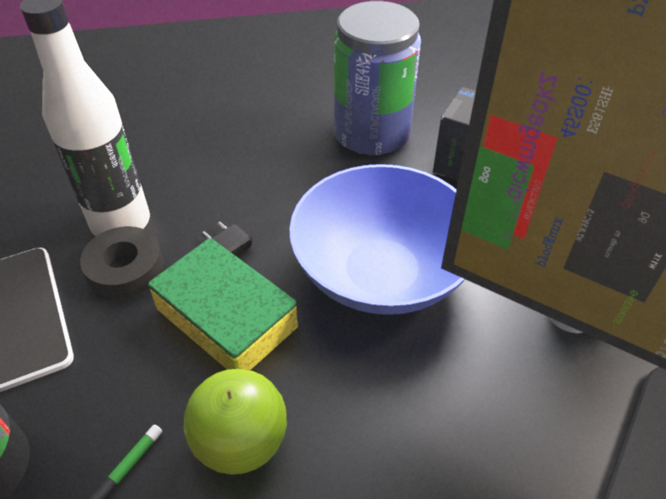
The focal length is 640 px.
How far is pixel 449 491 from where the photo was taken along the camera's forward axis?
466 millimetres

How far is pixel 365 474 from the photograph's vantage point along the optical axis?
47.5cm

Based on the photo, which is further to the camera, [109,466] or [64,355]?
[64,355]

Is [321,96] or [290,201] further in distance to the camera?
[321,96]

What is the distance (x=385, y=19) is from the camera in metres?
0.63

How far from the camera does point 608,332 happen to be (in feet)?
1.37

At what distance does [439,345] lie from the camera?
1.801ft

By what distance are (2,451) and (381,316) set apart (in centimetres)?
31.1

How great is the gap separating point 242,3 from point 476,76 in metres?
2.09

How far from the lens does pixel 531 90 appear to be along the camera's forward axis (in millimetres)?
333

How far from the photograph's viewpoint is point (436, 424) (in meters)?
0.50

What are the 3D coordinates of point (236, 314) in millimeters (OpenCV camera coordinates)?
(-80, 54, 524)

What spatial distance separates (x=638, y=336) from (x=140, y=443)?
0.36 meters

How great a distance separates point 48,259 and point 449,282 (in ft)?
1.23

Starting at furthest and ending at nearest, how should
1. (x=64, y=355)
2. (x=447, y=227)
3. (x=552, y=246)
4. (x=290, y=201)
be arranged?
(x=290, y=201)
(x=447, y=227)
(x=64, y=355)
(x=552, y=246)

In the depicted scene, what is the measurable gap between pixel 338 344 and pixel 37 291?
0.28m

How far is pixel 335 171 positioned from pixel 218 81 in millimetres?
225

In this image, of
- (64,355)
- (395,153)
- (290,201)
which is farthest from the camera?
(395,153)

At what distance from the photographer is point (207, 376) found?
0.53 meters

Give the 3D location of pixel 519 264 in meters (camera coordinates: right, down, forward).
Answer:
(0.123, 0.010, 0.421)

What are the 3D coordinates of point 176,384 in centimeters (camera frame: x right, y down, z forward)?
(-12.9, 11.1, 52.4)

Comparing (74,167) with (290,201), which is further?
(290,201)

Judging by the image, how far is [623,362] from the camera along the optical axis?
1.764 feet
